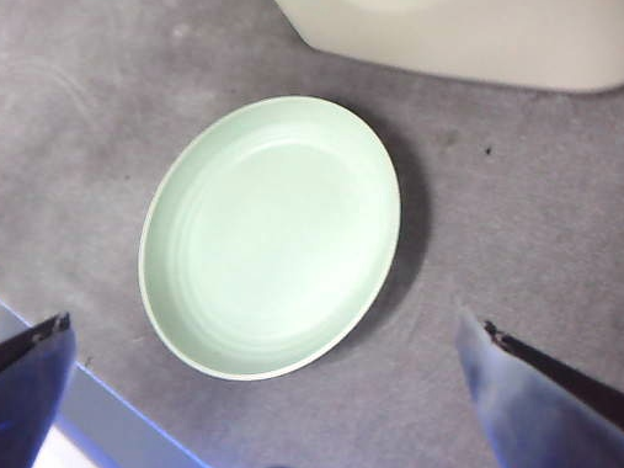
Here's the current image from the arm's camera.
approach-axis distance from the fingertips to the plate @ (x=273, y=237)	0.238 metres
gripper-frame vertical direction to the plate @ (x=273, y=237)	Down
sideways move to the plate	Right: 0.003 metres
